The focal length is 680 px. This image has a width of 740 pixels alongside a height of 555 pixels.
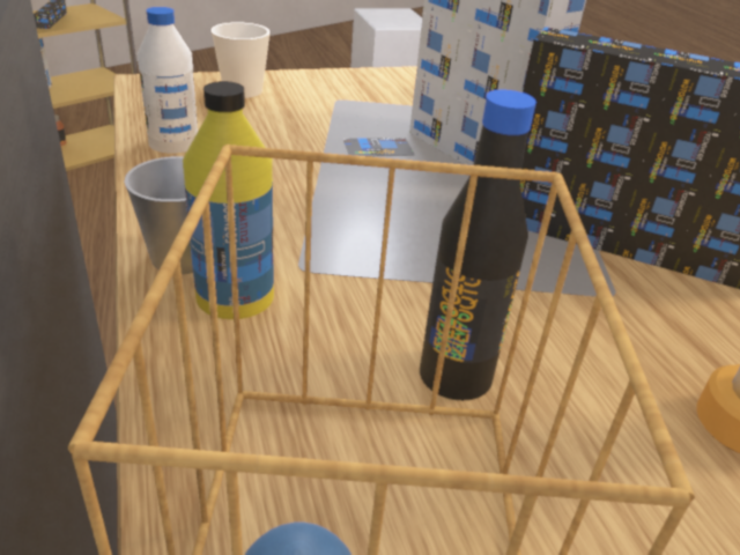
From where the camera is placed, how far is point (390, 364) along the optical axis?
1.810ft

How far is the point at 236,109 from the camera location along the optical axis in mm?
498

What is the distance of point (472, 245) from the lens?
445 millimetres

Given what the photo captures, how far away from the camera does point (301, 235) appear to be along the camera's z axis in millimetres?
701

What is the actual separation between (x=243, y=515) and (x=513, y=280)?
237mm

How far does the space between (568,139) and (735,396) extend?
29.1cm

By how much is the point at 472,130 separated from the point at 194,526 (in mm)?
580

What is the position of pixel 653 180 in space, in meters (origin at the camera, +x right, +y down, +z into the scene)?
(0.275, -0.094, 0.656)

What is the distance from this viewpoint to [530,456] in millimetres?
484

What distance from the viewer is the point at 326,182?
0.80 meters

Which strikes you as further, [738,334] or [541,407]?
[738,334]

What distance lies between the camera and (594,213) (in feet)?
2.29

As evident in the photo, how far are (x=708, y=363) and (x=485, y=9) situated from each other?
444 mm

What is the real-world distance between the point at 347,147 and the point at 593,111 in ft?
1.10

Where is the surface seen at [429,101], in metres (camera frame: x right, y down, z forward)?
(0.077, -0.229, 0.879)

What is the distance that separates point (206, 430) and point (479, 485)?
0.31 meters

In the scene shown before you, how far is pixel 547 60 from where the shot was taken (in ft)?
2.10

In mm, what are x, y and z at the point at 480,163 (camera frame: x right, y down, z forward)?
(70, -72, 431)

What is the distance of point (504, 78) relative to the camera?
765 mm
